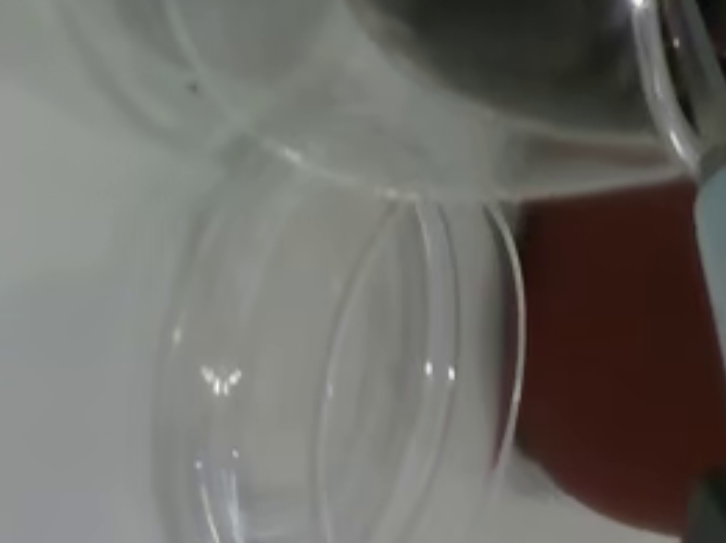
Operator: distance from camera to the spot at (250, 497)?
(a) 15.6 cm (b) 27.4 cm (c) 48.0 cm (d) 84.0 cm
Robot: (b) 27.4 cm
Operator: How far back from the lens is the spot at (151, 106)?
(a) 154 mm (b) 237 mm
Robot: (b) 237 mm
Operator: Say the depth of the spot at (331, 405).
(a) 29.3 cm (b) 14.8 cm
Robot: (a) 29.3 cm
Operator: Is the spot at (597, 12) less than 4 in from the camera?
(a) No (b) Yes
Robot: (a) No
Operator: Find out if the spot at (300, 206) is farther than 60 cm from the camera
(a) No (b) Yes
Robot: (a) No
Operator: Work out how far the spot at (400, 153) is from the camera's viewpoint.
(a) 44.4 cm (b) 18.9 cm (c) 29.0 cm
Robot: (c) 29.0 cm
